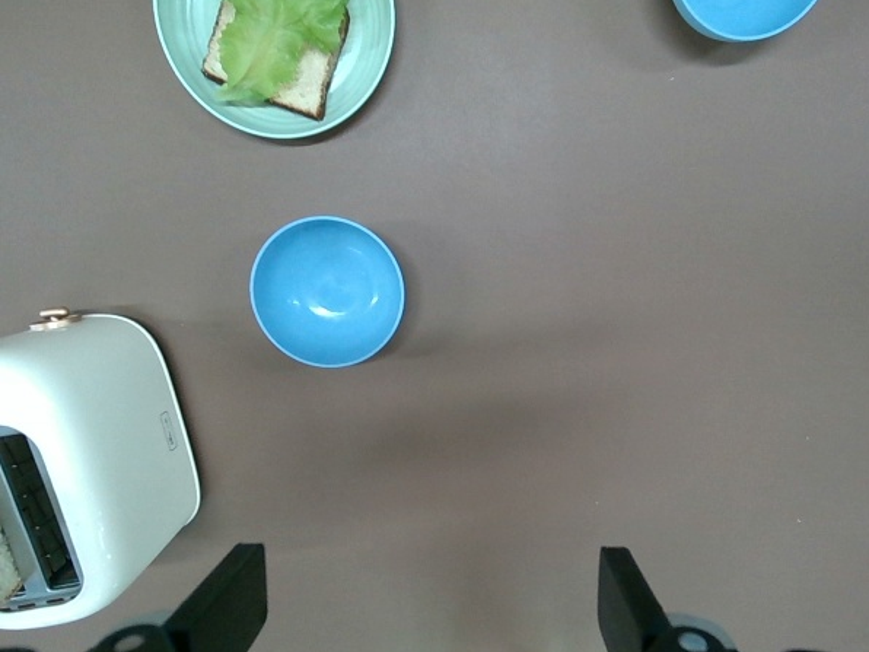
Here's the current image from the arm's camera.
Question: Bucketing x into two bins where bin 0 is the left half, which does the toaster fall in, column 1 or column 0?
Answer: column 0

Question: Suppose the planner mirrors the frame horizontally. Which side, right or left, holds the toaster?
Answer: right

